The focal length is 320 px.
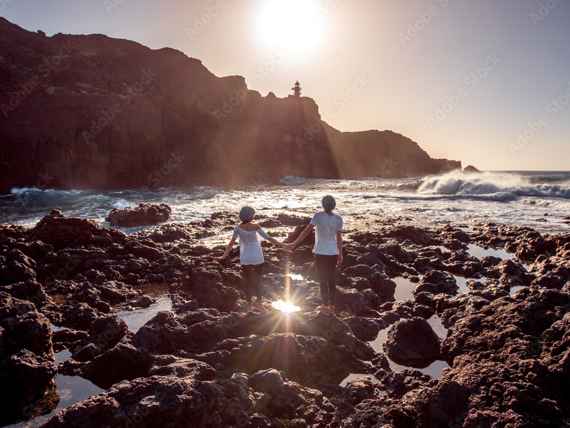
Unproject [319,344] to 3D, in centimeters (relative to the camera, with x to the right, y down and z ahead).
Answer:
(39, 146, 359)

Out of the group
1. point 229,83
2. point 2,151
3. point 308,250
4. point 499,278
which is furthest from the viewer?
point 229,83

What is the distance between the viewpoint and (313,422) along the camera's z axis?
2.65m

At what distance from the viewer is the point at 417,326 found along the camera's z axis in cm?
396

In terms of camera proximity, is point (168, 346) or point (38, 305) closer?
point (168, 346)

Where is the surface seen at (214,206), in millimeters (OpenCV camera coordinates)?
(-4273, -472, 19492)

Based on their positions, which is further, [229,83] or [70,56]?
[229,83]

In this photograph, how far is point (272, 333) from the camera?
3.94 meters

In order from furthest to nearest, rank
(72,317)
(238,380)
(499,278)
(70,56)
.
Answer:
(70,56) > (499,278) > (72,317) > (238,380)

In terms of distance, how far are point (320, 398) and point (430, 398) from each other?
3.05 ft

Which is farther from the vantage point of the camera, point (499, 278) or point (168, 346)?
point (499, 278)

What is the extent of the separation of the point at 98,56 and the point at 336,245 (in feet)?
170

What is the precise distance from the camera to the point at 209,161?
45.0 meters

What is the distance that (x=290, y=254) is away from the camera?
794 cm

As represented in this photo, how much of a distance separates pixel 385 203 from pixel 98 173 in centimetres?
2797

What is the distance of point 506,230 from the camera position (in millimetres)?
10544

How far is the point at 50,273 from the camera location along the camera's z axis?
21.6ft

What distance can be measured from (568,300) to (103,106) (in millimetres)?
40280

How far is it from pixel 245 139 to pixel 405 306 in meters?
50.4

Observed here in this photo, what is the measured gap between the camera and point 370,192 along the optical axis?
3044 centimetres

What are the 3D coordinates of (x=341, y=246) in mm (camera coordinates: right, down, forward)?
(817, 463, 4641)

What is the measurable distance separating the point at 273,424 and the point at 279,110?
70656 mm

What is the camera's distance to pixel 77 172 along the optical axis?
1217 inches
